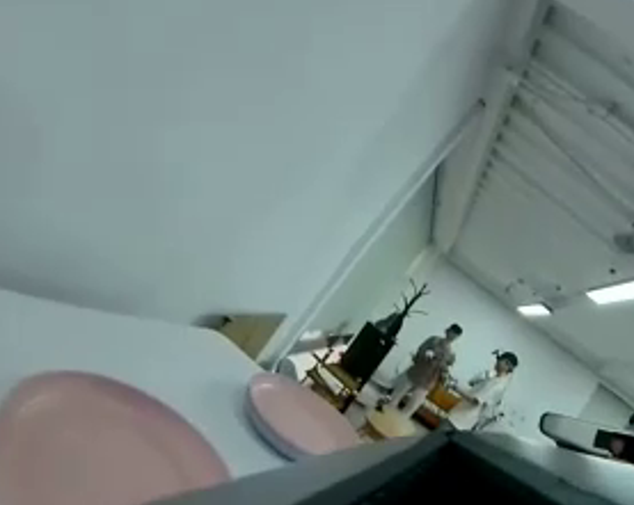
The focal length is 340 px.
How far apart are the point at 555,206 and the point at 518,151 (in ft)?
2.145

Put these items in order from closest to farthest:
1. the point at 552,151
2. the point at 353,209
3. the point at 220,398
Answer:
the point at 220,398, the point at 353,209, the point at 552,151

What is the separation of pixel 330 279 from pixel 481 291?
8.294 feet

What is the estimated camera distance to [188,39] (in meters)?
0.545

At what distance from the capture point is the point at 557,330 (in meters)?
3.468

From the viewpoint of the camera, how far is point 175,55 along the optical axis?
54.9cm

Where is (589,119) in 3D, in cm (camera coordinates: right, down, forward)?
(152.0, -83.2, 152.2)

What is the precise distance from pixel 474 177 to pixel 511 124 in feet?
2.190

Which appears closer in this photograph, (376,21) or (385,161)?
(376,21)

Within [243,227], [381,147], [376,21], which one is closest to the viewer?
[376,21]

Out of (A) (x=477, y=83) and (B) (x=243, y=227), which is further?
(A) (x=477, y=83)

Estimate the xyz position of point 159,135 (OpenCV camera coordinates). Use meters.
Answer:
(-0.291, -0.205, 0.635)

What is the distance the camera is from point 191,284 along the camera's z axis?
98.6 cm

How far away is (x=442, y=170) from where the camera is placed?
3047mm

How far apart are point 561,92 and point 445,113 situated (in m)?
0.764

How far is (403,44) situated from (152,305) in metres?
1.009

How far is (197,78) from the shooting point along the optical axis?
0.613 m

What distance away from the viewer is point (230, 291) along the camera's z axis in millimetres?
1185

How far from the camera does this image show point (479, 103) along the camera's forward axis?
1.899 meters

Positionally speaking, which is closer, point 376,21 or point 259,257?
point 376,21

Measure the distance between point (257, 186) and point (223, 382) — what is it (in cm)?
50.6

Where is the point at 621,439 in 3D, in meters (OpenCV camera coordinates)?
(0.281, 0.192, 0.220)

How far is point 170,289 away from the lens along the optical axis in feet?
3.036
